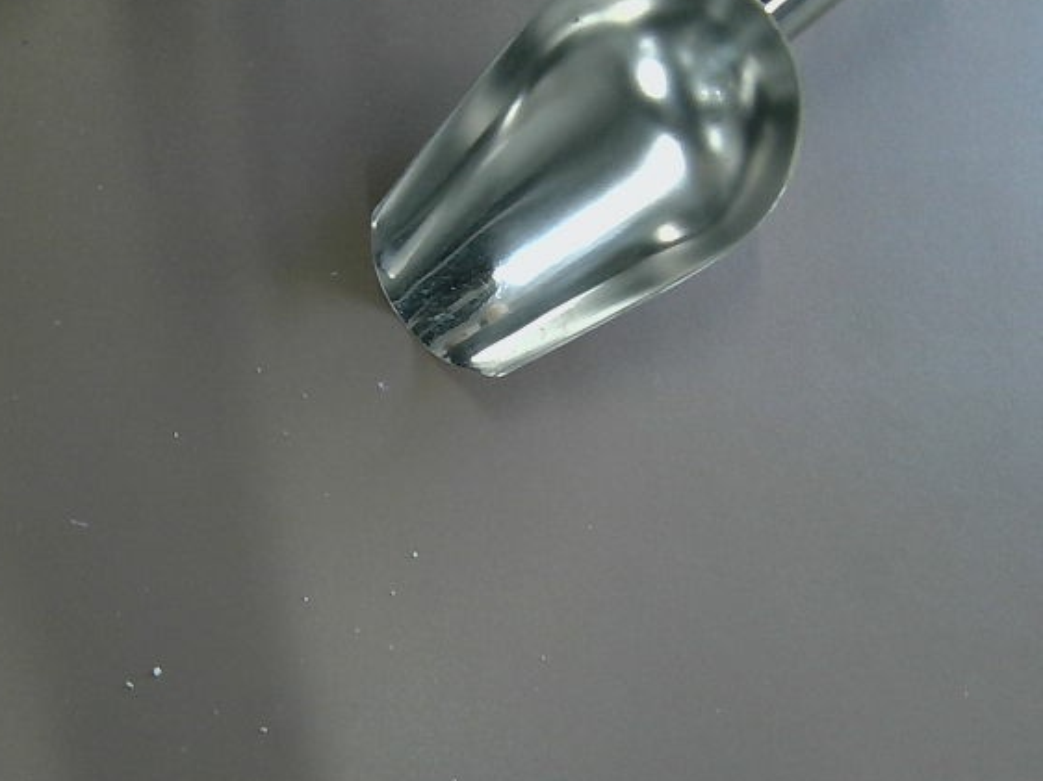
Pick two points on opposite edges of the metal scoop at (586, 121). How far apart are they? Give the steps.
Real size: about 9.5 cm
Edges: (506, 49), (727, 247)
Size in pixels = sqrt((727 - 506)^2 + (247 - 49)^2) = 297 px
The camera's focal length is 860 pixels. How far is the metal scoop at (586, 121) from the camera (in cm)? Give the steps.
Distance from the camera = focal length * real size / size in pixels = 860 * 9.5 / 297 = 27.5 cm
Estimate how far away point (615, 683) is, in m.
0.320
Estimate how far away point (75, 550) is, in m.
0.307
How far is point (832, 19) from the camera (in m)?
0.309
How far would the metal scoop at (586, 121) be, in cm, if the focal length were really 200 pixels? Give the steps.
Distance from the camera = focal length * real size / size in pixels = 200 * 9.5 / 297 = 6.4 cm
